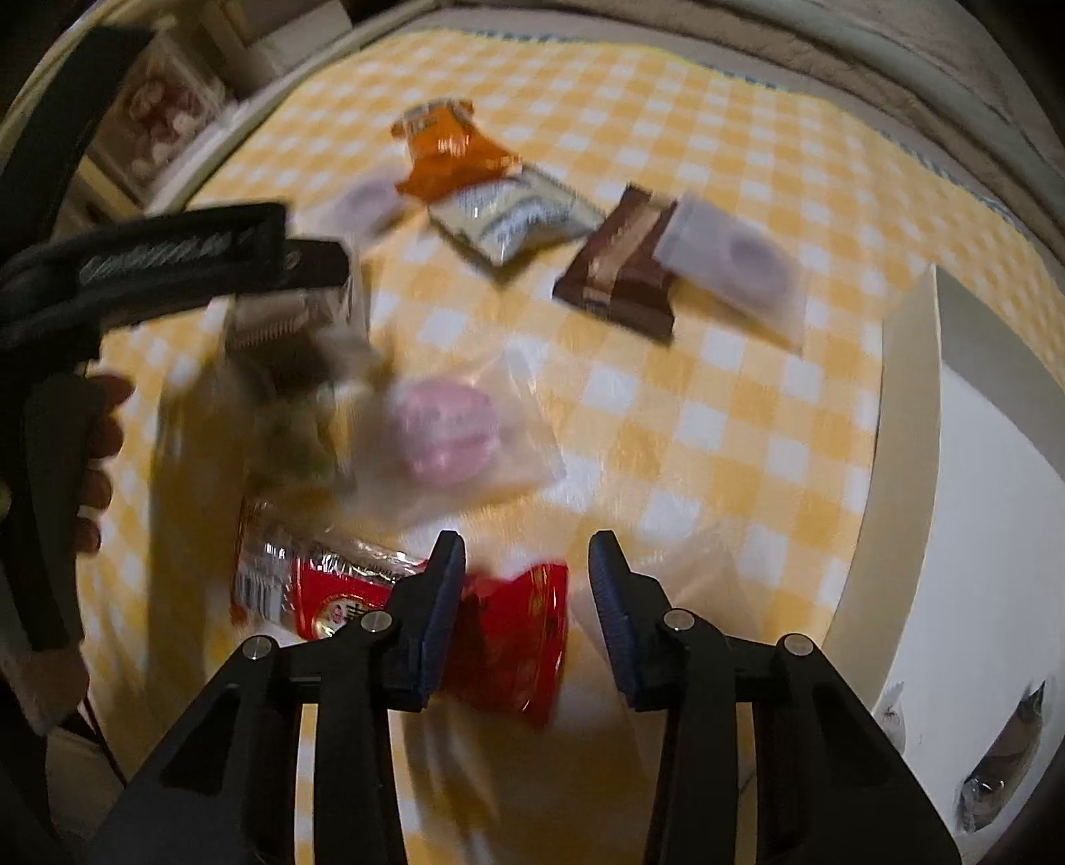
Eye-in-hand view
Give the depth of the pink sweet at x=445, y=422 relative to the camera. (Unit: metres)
0.158 m
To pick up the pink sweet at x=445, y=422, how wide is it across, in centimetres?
4.1 cm
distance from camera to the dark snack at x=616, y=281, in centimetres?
16.1 cm
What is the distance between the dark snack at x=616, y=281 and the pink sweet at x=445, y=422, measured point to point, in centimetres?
9.2 cm
